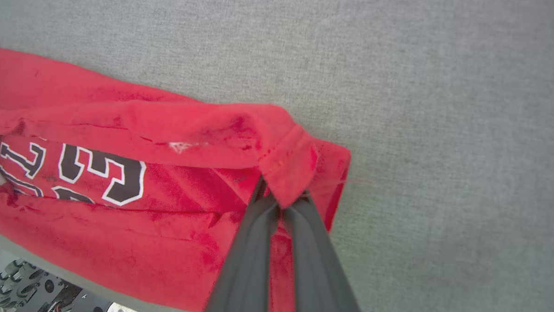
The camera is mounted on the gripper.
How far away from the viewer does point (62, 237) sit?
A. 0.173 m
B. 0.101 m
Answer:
A
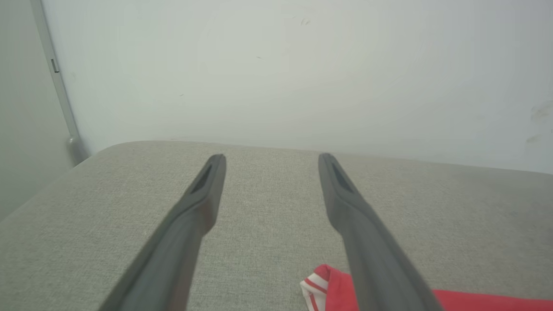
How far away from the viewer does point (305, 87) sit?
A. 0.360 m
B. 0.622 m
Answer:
B
